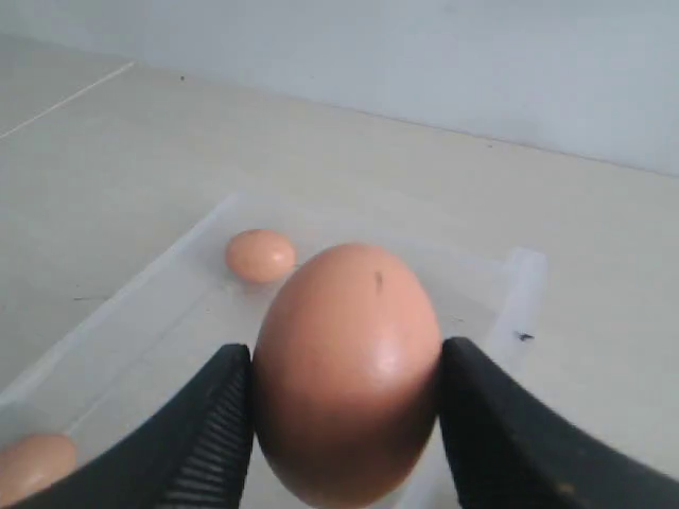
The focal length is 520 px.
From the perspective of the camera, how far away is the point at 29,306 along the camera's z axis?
43.5 cm

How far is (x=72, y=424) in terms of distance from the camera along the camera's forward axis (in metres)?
0.345

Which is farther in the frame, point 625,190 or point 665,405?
point 625,190

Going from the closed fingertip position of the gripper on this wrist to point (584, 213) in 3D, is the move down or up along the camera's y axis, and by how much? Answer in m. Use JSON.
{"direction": "up", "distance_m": 0.050}

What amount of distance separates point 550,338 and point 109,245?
0.377 meters

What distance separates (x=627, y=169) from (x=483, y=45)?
0.167 m

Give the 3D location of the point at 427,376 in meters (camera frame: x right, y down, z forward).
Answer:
(0.018, 0.029, 0.104)

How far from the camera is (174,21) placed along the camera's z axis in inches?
26.25

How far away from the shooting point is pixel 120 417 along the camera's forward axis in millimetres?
345

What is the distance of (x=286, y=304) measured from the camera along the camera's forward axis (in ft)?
0.357

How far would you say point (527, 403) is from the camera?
87 millimetres

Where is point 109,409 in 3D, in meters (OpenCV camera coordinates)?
(-0.151, 0.117, 0.350)

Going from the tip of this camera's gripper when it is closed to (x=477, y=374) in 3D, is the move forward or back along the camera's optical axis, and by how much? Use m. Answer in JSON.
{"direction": "back", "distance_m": 0.024}

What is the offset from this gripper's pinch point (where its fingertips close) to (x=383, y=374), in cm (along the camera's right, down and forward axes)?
(0.7, -0.7, -2.2)

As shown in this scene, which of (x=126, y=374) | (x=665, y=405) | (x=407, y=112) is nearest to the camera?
(x=665, y=405)

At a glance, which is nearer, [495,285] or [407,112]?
[495,285]

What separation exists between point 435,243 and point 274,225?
144 mm

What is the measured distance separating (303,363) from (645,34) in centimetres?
40.6

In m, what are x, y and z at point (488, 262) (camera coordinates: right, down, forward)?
(0.116, 0.022, 0.404)

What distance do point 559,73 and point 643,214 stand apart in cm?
13.4

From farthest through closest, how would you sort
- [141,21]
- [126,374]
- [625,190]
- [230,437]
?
[141,21] > [625,190] > [126,374] > [230,437]

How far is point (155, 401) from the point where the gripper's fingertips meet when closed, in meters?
0.273

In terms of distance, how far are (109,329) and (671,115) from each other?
47.0 centimetres

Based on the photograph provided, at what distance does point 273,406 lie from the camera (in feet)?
0.338

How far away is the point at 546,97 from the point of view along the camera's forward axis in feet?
1.521

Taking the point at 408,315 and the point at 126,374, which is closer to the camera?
the point at 408,315

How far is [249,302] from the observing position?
1.324 feet
